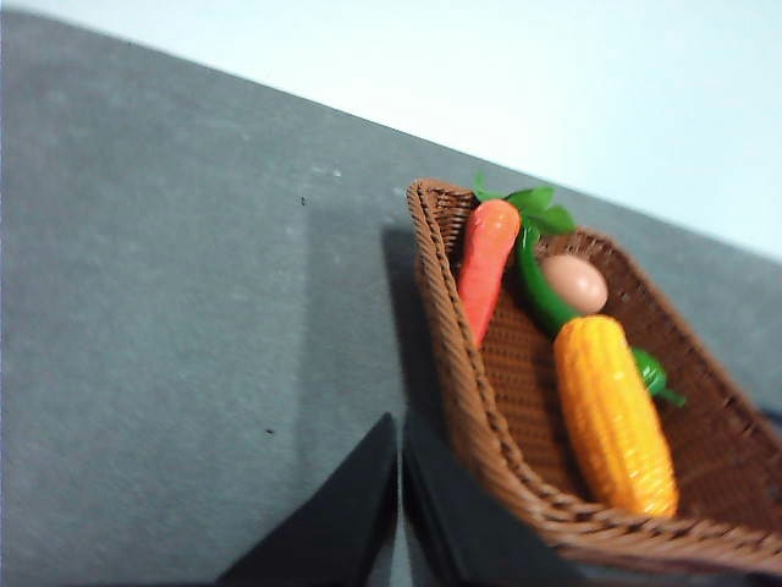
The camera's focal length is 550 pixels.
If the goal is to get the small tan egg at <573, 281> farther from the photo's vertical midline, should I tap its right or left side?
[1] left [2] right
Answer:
1
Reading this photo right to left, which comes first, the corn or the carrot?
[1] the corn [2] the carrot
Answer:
1
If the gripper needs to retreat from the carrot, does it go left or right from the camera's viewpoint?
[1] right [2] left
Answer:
2
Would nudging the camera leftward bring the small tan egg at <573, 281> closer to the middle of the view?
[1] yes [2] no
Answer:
2
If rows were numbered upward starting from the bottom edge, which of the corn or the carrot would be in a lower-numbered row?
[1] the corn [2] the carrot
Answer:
1
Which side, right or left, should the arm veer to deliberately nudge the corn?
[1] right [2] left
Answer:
1
